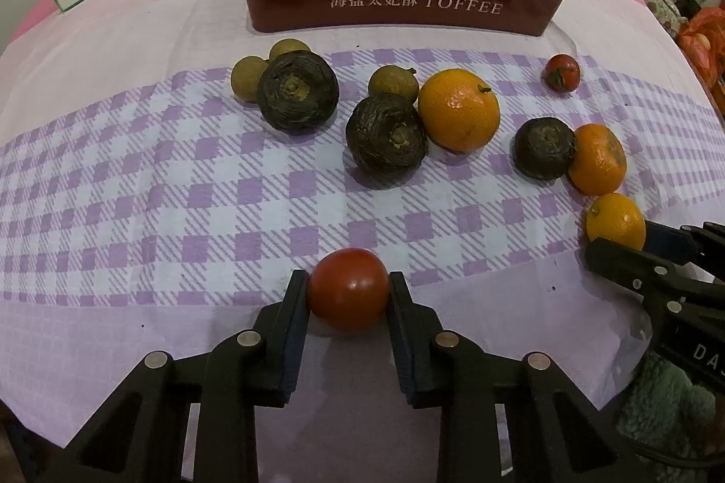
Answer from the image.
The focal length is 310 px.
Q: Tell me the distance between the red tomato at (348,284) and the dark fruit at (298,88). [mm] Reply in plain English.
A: Approximately 89 millimeters.
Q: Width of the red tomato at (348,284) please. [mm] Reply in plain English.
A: Close to 29 millimeters.
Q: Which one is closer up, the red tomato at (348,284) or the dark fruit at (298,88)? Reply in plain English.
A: The nearer one is the red tomato.
